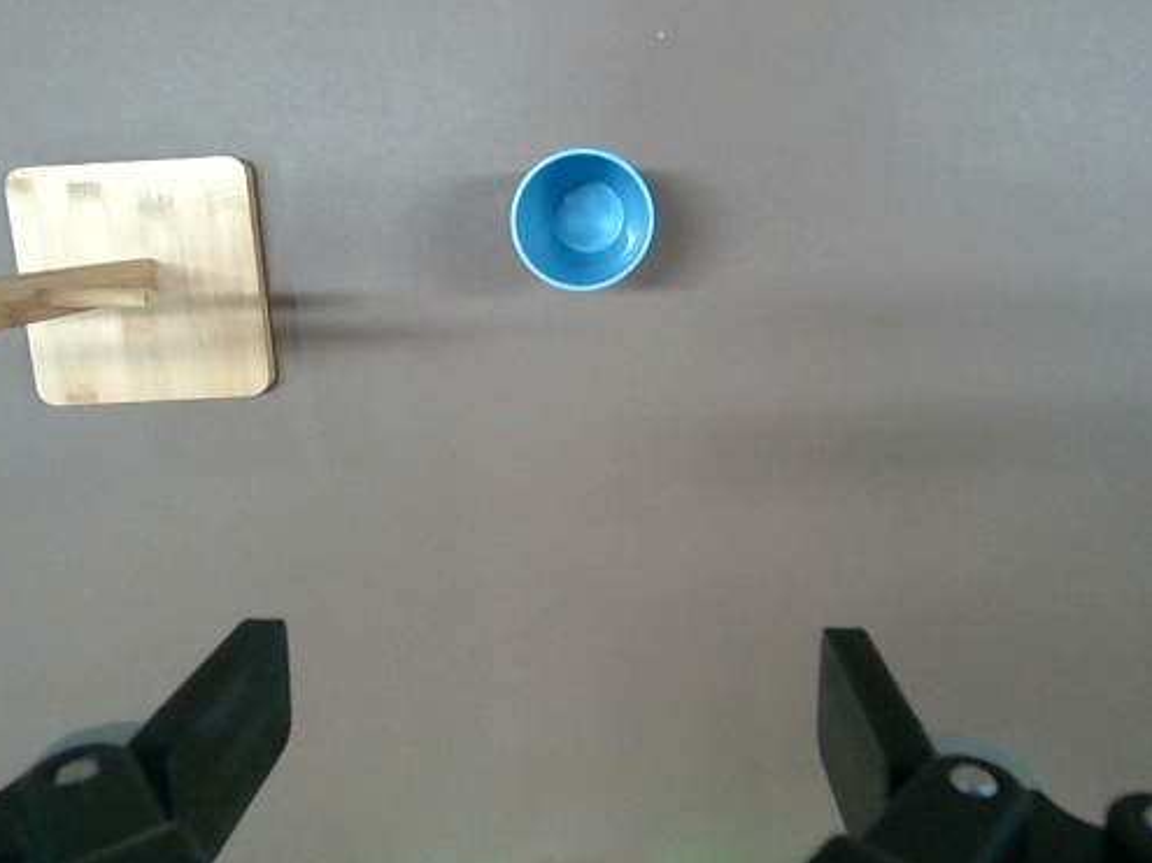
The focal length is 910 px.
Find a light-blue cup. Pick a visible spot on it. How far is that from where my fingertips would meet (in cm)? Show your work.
Where the fingertips would meet: pixel (555, 678), depth ≈ 16.4 cm
Light-blue cup: pixel (582, 210), depth ≈ 59.0 cm
Ahead = object depth − fingertip depth = 59.0 − 16.4 = 42.6 cm
Right of the fingertips ≈ -0.9 cm
Down from the fingertips ≈ -14.6 cm
Total distance = √(ahead² + right² + down²) = √(42.6² + (-0.9)² + (-14.6)²) = 45.0 cm
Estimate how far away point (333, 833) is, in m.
0.676
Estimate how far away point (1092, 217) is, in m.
0.606
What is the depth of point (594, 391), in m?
0.623
